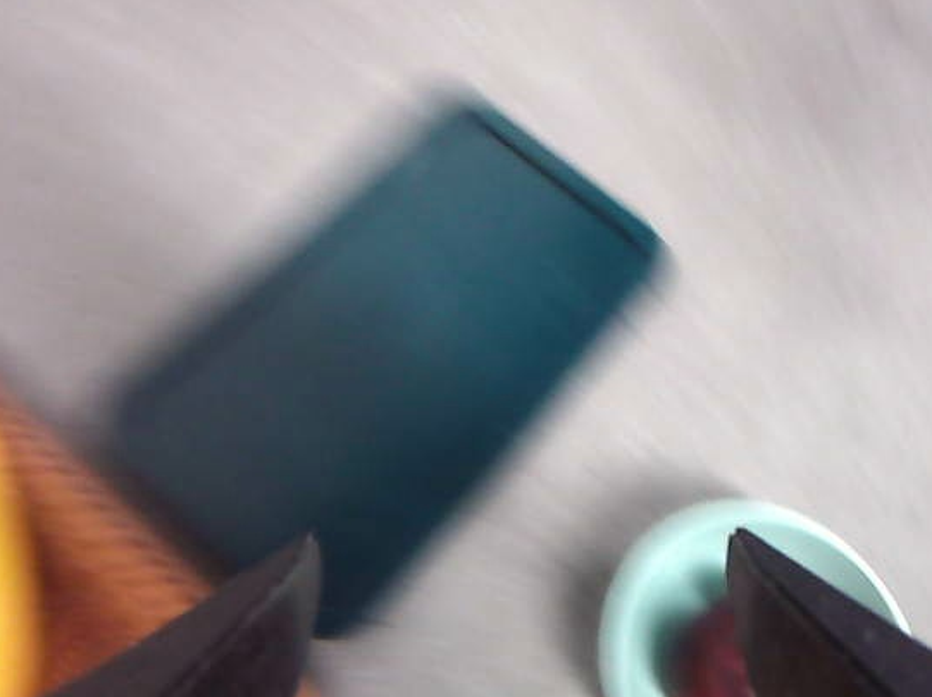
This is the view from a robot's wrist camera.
Question: To center the plum located at <733, 685> on the gripper's axis, what sideways and vertical motion is required (m)? Number only. Use signs: + is right and down.
Answer: (0.076, 0.142)

Question: Is the plum located at <733, 685> beyond where the jaws end up after a 0.07 m advance along their pointing direction? (Y/N)
Answer: Y

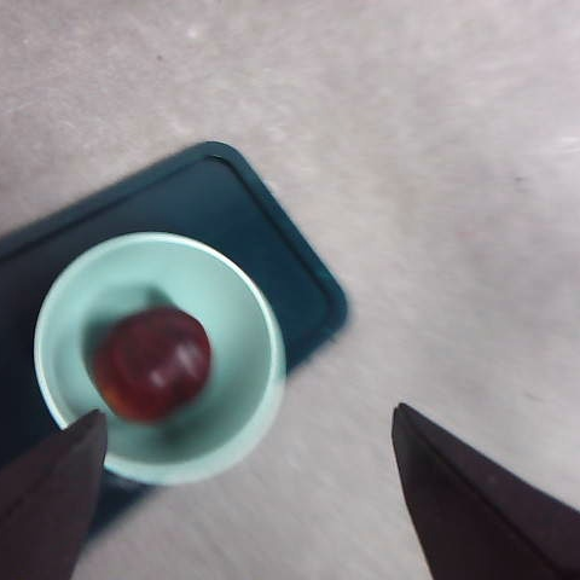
Question: Is the bowl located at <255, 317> beyond where the jaws end up after a 0.09 m advance along their pointing direction? (Y/N)
Answer: Y

